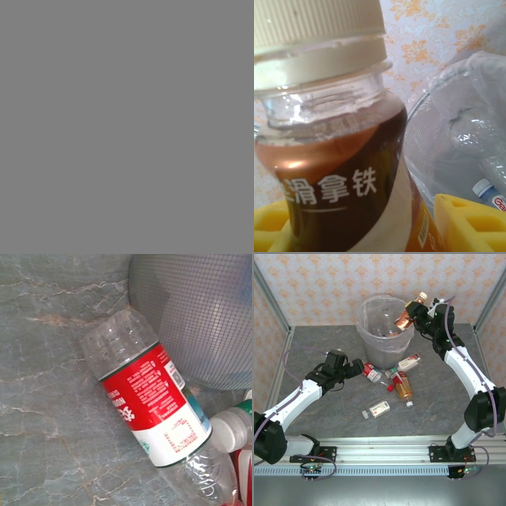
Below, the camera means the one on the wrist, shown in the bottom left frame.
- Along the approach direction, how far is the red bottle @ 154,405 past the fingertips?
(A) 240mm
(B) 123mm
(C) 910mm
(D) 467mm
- B
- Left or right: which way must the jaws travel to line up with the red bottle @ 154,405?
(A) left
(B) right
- B
